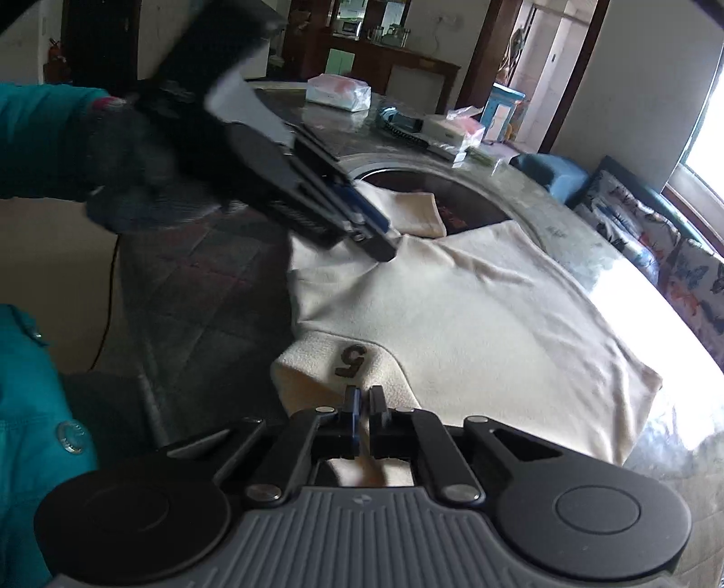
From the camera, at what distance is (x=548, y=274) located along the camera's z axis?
13.85 inches

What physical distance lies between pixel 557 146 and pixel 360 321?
89.12 inches

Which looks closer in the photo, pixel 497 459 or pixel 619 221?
pixel 497 459

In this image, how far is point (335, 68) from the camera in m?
2.904

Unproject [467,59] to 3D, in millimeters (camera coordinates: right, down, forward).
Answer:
(803, -1955, 1932)

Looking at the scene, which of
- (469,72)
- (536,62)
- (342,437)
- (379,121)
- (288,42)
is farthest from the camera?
(288,42)

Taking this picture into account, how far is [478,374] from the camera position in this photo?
0.229m

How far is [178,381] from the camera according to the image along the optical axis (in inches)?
7.12

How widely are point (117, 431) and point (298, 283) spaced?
16.3 cm

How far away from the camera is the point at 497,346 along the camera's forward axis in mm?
252

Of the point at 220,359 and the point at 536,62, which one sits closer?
the point at 220,359

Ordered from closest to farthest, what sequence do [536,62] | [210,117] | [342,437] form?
[342,437]
[210,117]
[536,62]

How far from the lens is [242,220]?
0.967ft

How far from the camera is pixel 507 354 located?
24.8 centimetres

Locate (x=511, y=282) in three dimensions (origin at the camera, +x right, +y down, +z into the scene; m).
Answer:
(0.150, -0.031, 0.317)

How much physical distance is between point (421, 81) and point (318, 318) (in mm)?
2757

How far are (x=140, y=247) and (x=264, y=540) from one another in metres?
0.289

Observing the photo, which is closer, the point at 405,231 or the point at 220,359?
the point at 220,359

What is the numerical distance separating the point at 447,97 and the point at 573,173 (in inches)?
55.15

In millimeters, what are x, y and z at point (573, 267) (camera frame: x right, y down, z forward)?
(285, -62, 387)

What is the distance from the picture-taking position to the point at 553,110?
328.2cm

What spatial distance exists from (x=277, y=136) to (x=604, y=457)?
327 mm

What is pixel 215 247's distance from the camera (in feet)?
0.868
